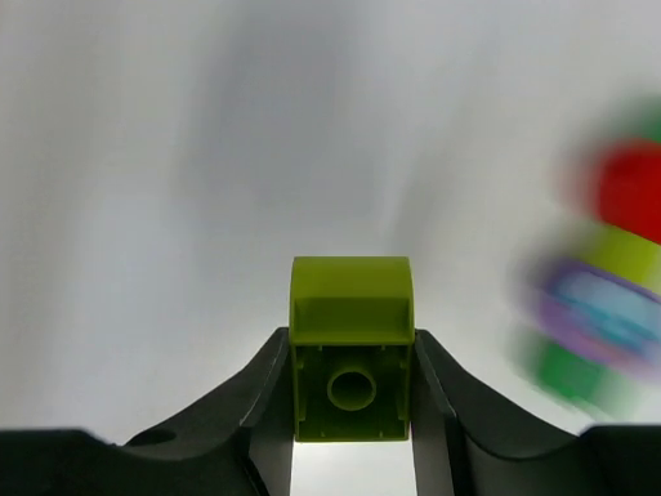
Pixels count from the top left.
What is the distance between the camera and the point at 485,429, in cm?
7.4 centimeters
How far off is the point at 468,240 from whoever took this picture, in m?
0.227 meters
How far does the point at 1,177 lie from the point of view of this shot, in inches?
8.5 inches
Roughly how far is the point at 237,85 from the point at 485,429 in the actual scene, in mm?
179 millimeters
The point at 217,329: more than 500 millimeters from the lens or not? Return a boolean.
False
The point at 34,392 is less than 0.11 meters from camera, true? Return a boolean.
False
